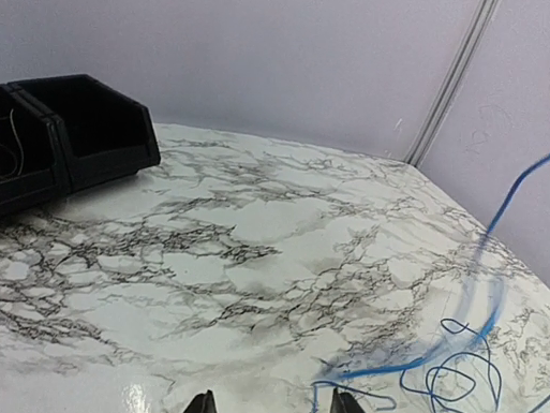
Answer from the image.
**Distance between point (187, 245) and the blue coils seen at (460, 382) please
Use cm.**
That's roughly 29.8 cm.

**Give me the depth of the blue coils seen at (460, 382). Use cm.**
Estimated at 28.8 cm.

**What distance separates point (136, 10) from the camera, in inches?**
Its depth is about 18.6 in.

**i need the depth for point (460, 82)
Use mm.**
It's roughly 810 mm from the lens.

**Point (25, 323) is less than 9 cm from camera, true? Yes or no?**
No.

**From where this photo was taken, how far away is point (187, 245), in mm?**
About 336 mm from the camera.

